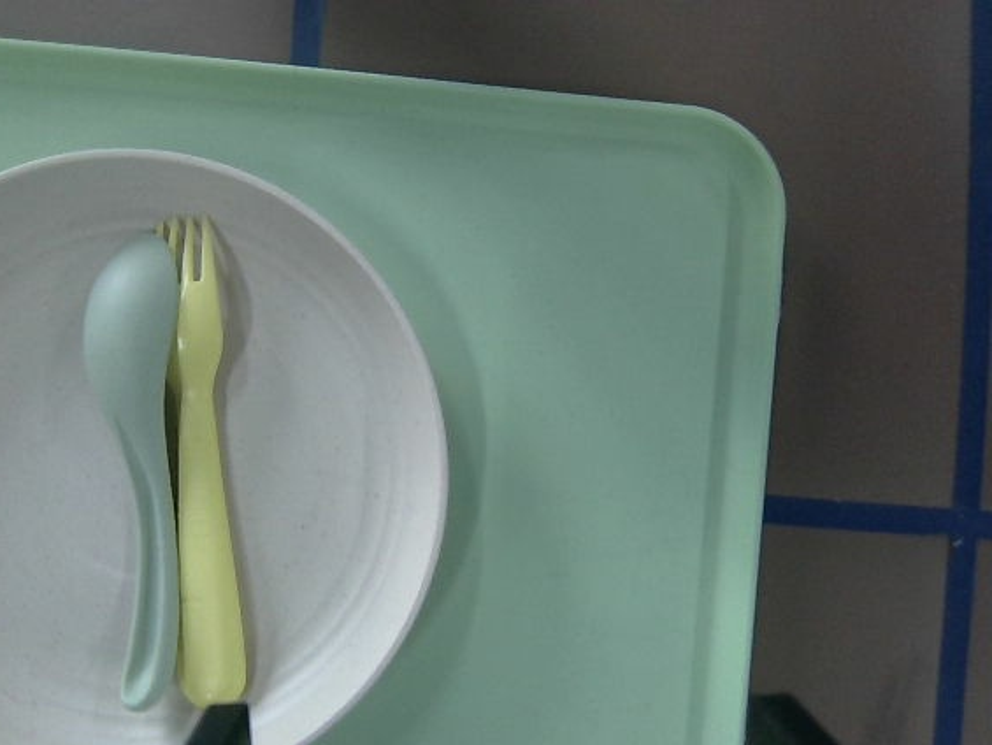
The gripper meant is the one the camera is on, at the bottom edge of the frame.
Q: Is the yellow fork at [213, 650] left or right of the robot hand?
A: Left
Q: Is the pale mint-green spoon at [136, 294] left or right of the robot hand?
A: Left
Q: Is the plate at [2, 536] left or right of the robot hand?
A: Left
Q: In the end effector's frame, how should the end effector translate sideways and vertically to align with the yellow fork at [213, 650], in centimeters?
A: 8.6 centimeters to the left, 2.9 centimeters down
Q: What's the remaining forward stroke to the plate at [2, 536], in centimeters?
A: 12.0 centimeters
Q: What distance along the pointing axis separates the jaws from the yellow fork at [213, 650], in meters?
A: 0.107 meters
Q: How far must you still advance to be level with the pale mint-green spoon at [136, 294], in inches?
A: 4.6 inches
